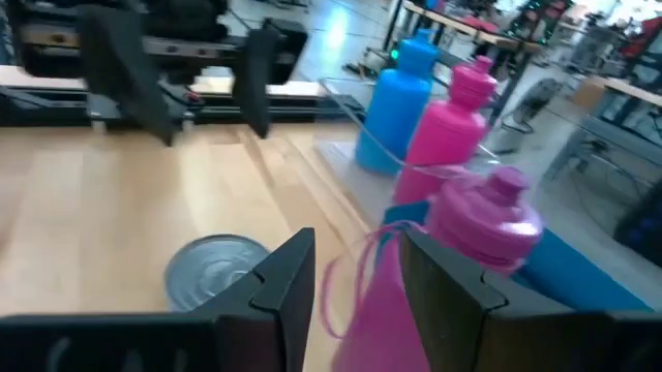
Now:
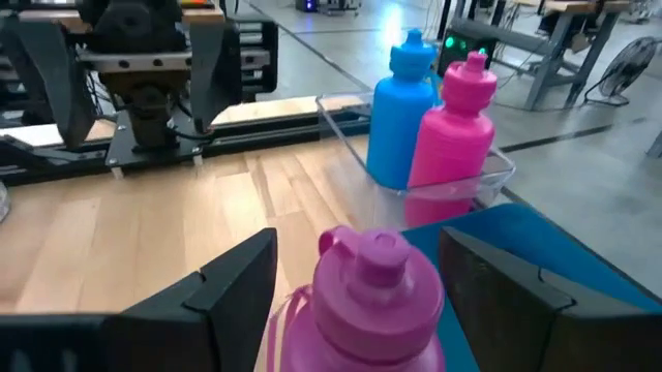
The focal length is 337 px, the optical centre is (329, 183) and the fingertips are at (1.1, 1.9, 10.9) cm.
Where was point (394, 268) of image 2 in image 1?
[517, 189]
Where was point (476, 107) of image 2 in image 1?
[478, 103]
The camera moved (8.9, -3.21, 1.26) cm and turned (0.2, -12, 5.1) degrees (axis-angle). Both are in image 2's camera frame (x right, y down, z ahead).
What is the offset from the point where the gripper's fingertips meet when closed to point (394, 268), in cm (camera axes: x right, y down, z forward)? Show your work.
Match in image 1: (517, 189)
Lens distortion: small
With the camera's turn undone = (517, 189) rotated by (-0.2, 12, -5.1) degrees = (623, 168)
Parallax in x = 623 - 394 = 229 px
Pixels from centre = 623 - 329 = 294 px
Depth = (focal length * move right - pixels from centre * move ahead) / parallax = (337 * 8.9 - 294 * 1.26) / 229 = (2999.3 - 370.44) / 229 = 2628.86 / 229 = 11.5 cm
Right of the camera = (x - centre x) * depth / focal length = (394 - 329) * 11.5 / 337 = 2.2 cm
Down from the camera = (y - centre y) * depth / focal length = (268 - 183) * 11.5 / 337 = 2.9 cm
Offset = (right, down, depth) - fingertips = (2.2, 2.9, 11.5) - (1.1, 1.9, 10.9) = (1.1, 1.0, 0.6) cm
Between the fingers? maybe
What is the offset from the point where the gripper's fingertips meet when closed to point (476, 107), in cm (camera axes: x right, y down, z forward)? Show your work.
Match in image 1: (478, 103)
Lens distortion: small
With the camera's turn undone = (478, 103) rotated by (-0.2, 12, -5.1) degrees = (563, 76)
Parallax in x = 563 - 476 = 87 px
Pixels from centre = 563 - 329 = 234 px
Depth = (focal length * move right - pixels from centre * move ahead) / parallax = (337 * 8.9 - 234 * 1.26) / 87 = (2999.3 - 294.84) / 87 = 2704.46 / 87 = 31.1 cm
Right of the camera = (x - centre x) * depth / focal length = (476 - 329) * 31.1 / 337 = 13.6 cm
Down from the camera = (y - centre y) * depth / focal length = (107 - 183) * 31.1 / 337 = -7.0 cm
Offset = (right, down, depth) - fingertips = (13.6, -7.0, 31.1) - (1.1, 1.9, 10.9) = (12.5, -8.9, 20.2) cm
Between the fingers? no
